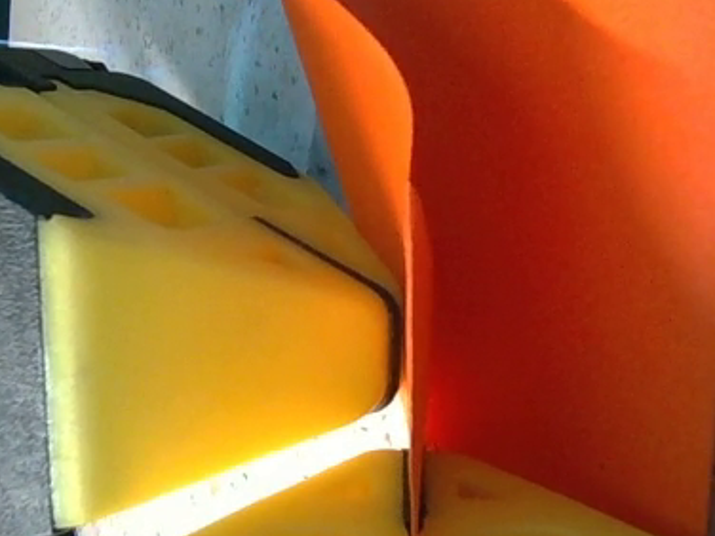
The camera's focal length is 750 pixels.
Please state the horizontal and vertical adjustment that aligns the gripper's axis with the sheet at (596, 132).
right: 1.9 cm / up: 4.5 cm

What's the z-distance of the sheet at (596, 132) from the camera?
8.0 cm

